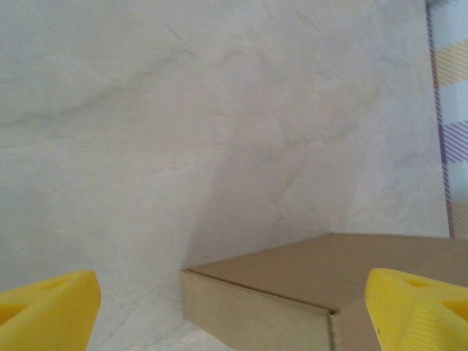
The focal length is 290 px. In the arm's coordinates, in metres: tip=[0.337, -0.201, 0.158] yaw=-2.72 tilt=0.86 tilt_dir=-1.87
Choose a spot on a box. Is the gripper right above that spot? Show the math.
Box: at (293, 296)
Where the gripper would land: (112, 251)
Error right in the picture ≈ 0.057 m
Error up in the picture ≈ -0.018 m
Picture right, in the arm's axes = (cos(yaw), sin(yaw)) = (cos(-2.72), sin(-2.72)) = (-0.912, -0.409)
Picture up, in the arm's axes = (-sin(yaw), cos(yaw)) = (0.409, -0.912)
Move = error right × picture right + error up × picture up = 0.057 × (-0.912, -0.409) + (-0.018) × (0.409, -0.912) = (-0.059, -0.007) m
Goal = tip + move = (0.337, -0.201) + (-0.059, -0.007) = (0.278, -0.208) m
Length of the move = √((-0.059)² + (-0.007)²) = 0.059 m
Lined up (within 0.02 m)? 0.059 ≥ 0.02, so no
